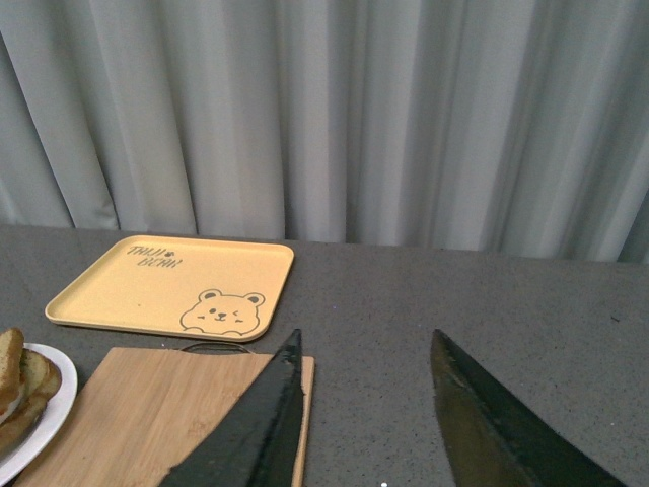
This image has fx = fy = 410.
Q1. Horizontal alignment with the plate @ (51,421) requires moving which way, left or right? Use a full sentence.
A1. Horizontally, the plate @ (51,421) is offset from the gripper to the left.

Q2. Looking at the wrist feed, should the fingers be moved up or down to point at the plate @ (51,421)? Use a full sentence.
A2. To face the plate @ (51,421) head-on, the arm should shift in its camera frame down.

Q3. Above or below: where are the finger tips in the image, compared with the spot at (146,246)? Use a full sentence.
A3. The finger tips appear below the spot at (146,246) in the image.

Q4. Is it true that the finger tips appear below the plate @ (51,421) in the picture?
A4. No.

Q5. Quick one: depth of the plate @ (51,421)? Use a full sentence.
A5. Measured from the camera, the plate @ (51,421) is 37.9 centimetres away.

